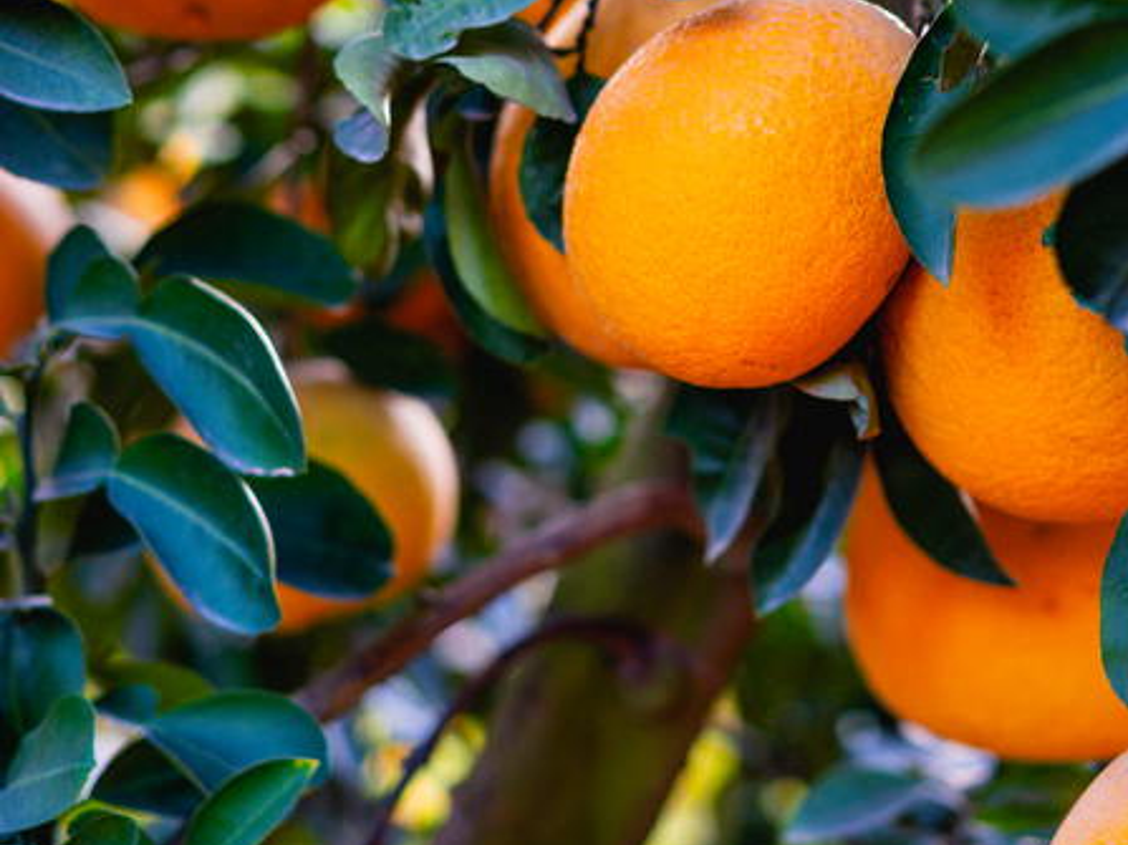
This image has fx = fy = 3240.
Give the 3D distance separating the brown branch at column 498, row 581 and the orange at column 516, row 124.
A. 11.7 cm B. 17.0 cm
B
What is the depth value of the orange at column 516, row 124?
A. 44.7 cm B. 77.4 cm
B
